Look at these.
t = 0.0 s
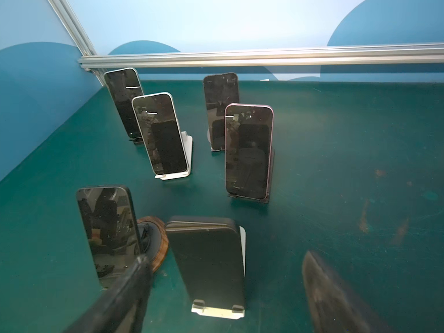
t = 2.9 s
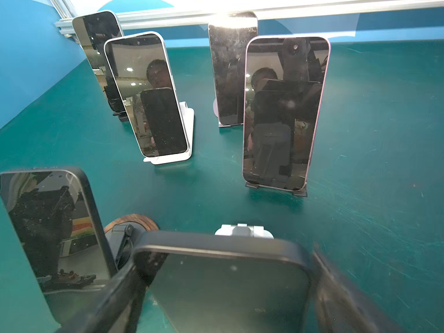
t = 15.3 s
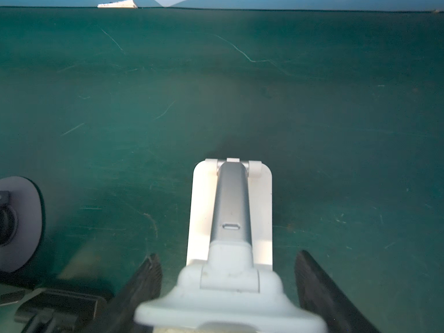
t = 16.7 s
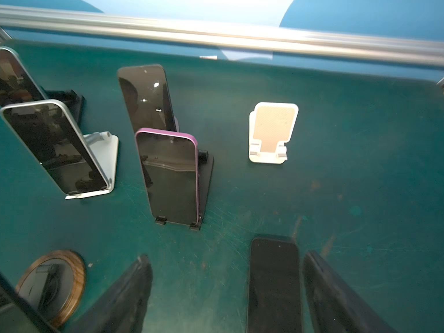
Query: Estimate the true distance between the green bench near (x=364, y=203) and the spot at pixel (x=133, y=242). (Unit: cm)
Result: 37.8cm
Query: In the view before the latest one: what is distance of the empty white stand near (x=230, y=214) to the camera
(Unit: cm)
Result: 11.3cm
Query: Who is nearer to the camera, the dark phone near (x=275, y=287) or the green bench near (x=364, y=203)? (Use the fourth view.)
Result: the dark phone
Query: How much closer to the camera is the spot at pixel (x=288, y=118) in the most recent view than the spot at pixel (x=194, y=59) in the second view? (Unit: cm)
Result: 18.2cm
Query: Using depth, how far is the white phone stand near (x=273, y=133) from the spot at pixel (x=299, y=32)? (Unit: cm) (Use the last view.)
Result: 21.9cm
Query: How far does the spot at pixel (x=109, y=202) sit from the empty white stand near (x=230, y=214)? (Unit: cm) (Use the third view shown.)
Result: 12.6cm
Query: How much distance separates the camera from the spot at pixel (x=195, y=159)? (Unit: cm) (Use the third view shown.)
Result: 17.6cm
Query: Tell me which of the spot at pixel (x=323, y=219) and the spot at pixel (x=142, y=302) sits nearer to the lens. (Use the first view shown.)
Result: the spot at pixel (x=142, y=302)
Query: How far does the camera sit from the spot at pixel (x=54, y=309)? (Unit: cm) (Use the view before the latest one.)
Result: 14.7cm
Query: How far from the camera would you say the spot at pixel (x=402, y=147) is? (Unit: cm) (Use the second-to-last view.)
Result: 15.9cm
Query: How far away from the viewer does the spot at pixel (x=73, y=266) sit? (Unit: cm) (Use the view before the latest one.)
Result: 17.5cm
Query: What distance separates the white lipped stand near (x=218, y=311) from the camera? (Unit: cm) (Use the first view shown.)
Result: 26.7cm
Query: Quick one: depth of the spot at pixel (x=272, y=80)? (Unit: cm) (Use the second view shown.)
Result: 17.9cm
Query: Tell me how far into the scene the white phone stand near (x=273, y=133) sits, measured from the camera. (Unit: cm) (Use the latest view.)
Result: 31.8cm
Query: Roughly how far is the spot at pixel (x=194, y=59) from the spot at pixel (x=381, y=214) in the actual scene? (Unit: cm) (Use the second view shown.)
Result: 47.1cm
